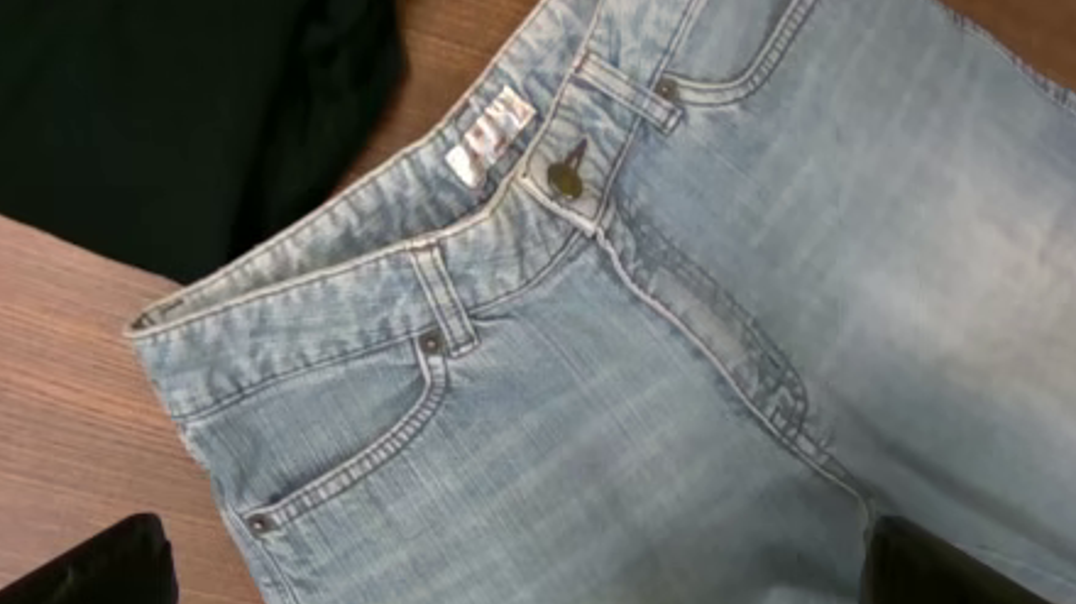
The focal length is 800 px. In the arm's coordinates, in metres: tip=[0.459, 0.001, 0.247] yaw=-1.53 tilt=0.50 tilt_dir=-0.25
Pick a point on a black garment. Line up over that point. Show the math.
Black garment: pixel (69, 15)
Where the gripper would land: (434, 369)
Gap right in the picture ≈ -0.138 m
Gap up in the picture ≈ 0.133 m
Picture right, in the arm's axes = (cos(yaw), sin(yaw)) = (cos(-1.53), sin(-1.53)) = (0.041, -0.999)
Picture up, in the arm's axes = (-sin(yaw), cos(yaw)) = (0.999, 0.041)
Move = gap right × picture right + gap up × picture up = -0.138 × (0.041, -0.999) + 0.133 × (0.999, 0.041) = (0.127, 0.143) m
New position = tip + move = (0.459, 0.001) + (0.127, 0.143) = (0.586, 0.144) m
Distance to move = √(0.127² + 0.143²) = 0.191 m
Already lined up (within 0.02 m)? 0.191 ≥ 0.02, so no
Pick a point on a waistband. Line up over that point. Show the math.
Waistband: pixel (421, 245)
Where the gripper would land: (434, 369)
Gap right in the picture ≈ -0.006 m
Gap up in the picture ≈ 0.048 m
Picture right, in the arm's axes = (cos(yaw), sin(yaw)) = (cos(-1.53), sin(-1.53)) = (0.041, -0.999)
Picture up, in the arm's axes = (-sin(yaw), cos(yaw)) = (0.999, 0.041)
Move = gap right × picture right + gap up × picture up = -0.006 × (0.041, -0.999) + 0.048 × (0.999, 0.041) = (0.048, 0.008) m
New position = tip + move = (0.459, 0.001) + (0.048, 0.008) = (0.507, 0.009) m
Distance to move = √(0.048² + 0.008²) = 0.049 m
Already lined up (within 0.02 m)? 0.049 ≥ 0.02, so no
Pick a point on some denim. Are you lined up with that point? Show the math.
Denim: pixel (558, 409)
Where the gripper would land: (434, 369)
Gap right in the picture ≈ 0.053 m
Gap up in the picture ≈ -0.018 m
Picture right, in the arm's axes = (cos(yaw), sin(yaw)) = (cos(-1.53), sin(-1.53)) = (0.041, -0.999)
Picture up, in the arm's axes = (-sin(yaw), cos(yaw)) = (0.999, 0.041)
Move = gap right × picture right + gap up × picture up = 0.053 × (0.041, -0.999) + (-0.018) × (0.999, 0.041) = (-0.016, -0.054) m
New position = tip + move = (0.459, 0.001) + (-0.016, -0.054) = (0.443, -0.053) m
Distance to move = √((-0.016)² + (-0.054)²) = 0.056 m
Lined up (within 0.02 m)? 0.056 ≥ 0.02, so no
